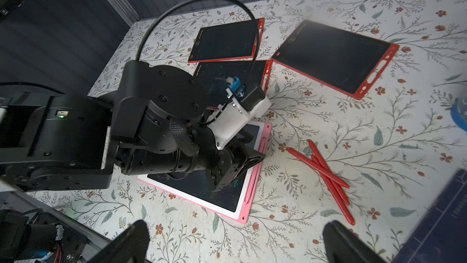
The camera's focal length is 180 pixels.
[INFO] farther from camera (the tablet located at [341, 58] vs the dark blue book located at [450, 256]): tablet
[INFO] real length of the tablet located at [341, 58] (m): 0.222
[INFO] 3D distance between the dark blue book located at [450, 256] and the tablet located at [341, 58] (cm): 33.7
